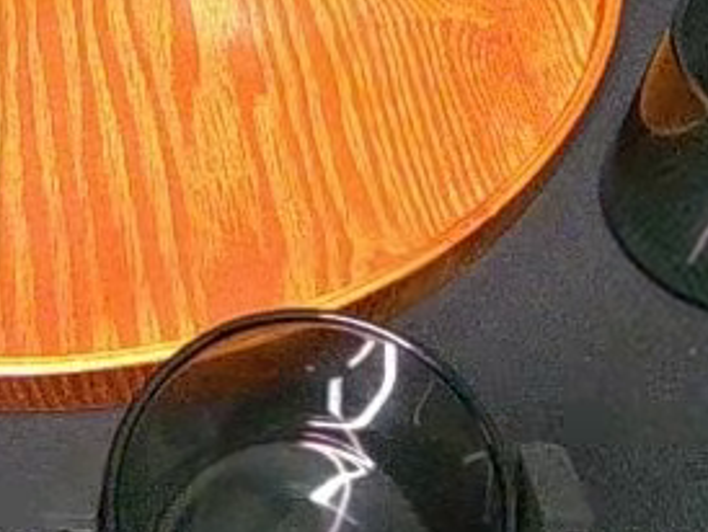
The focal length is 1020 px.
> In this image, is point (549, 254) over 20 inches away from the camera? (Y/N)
N
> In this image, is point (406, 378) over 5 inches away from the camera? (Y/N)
Y
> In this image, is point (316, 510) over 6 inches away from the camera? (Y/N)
Y
